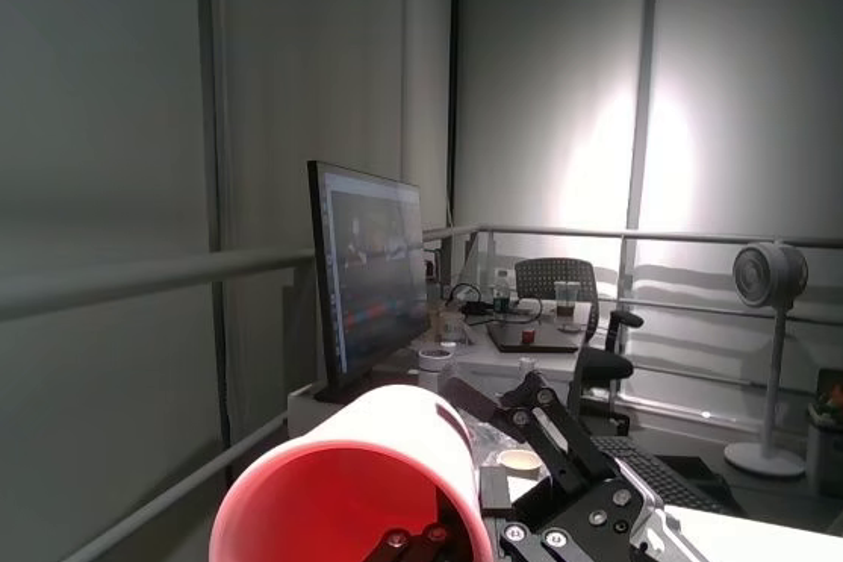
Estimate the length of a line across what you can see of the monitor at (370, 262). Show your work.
True size ~ 36.1 cm
Edges: (362, 173), (379, 361)
Apparent size = sqrt((379 - 362)**2 + (361 - 173)**2) = 189 px
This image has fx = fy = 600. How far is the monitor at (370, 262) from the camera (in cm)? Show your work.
Distance = focal length * true size / apparent size = 600 * 36.1 / 189 = 114.6 cm
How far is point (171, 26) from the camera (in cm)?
106.0
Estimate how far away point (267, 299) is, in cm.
137.1
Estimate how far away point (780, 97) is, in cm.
251.2
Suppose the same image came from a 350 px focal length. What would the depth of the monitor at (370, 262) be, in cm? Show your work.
Distance = focal length * true size / apparent size = 350 * 36.1 / 189 = 66.9 cm
